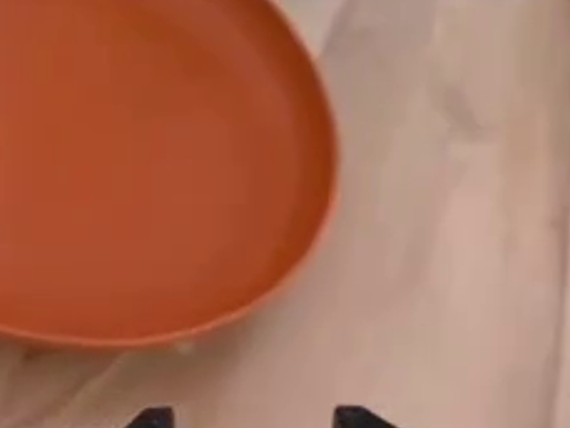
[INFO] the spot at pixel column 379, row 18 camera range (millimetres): 405
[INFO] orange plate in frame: 1
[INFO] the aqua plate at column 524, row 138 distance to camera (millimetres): not found
